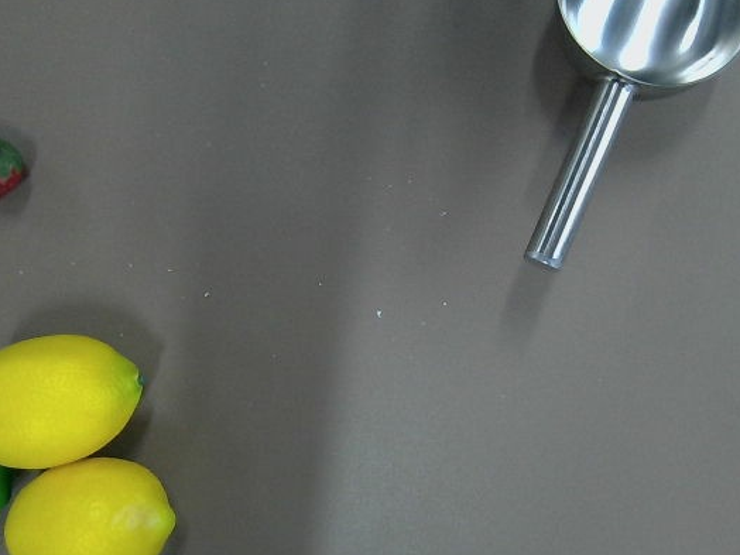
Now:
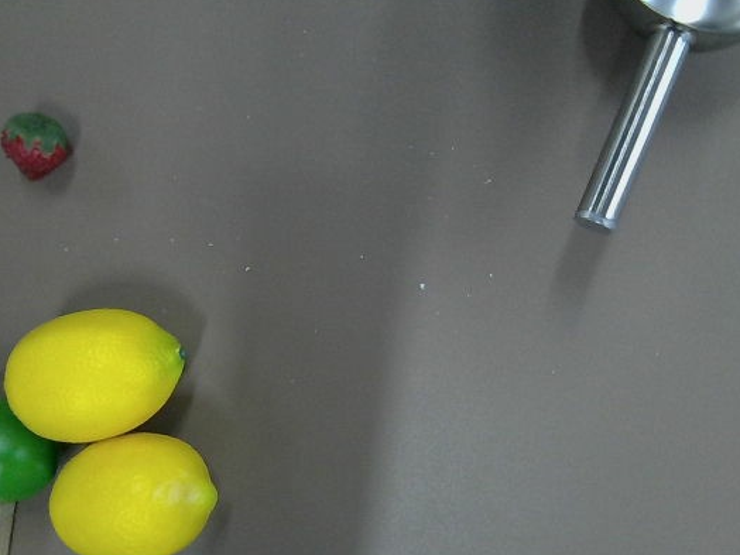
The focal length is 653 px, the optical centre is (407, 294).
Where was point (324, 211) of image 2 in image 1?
[283, 239]
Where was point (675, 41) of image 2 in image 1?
[619, 92]
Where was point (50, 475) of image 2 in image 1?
[4, 499]
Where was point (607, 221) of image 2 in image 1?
[554, 261]
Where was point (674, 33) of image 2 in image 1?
[618, 84]
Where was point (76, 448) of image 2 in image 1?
[32, 473]
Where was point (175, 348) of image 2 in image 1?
[134, 374]
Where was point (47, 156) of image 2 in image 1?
[2, 181]
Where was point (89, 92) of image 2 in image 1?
[46, 115]
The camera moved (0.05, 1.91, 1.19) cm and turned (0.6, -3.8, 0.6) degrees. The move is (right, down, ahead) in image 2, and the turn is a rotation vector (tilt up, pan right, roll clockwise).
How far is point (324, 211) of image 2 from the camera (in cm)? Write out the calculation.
Match in image 1: (283, 239)
Lens distortion: small
Corrected for the turn = (283, 239) rotated by (-0.6, 3.8, -0.6) degrees = (327, 247)
Disparity in y = 247 − 211 = 36 px
Pixels from centre = 247 − 294 = -47 px
Depth = (focal length × move down − pixels from centre × move ahead) / disparity = (653 × 1.91 − (-47) × 1.19) / 36 = (1247.23 − (-55.93)) / 36 = 1303.16 / 36 = 36.2 cm
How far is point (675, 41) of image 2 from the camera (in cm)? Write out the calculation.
Match in image 1: (619, 92)
Lens distortion: small
Corrected for the turn = (619, 92) rotated by (-0.6, 3.8, -0.6) degrees = (665, 92)
Disparity in y = 92 − 41 = 51 px
Pixels from centre = 92 − 294 = -202 px
Depth = (focal length × move down − pixels from centre × move ahead) / disparity = (653 × 1.91 − (-202) × 1.19) / 51 = (1247.23 − (-240.38)) / 51 = 1487.61 / 51 = 29.2 cm
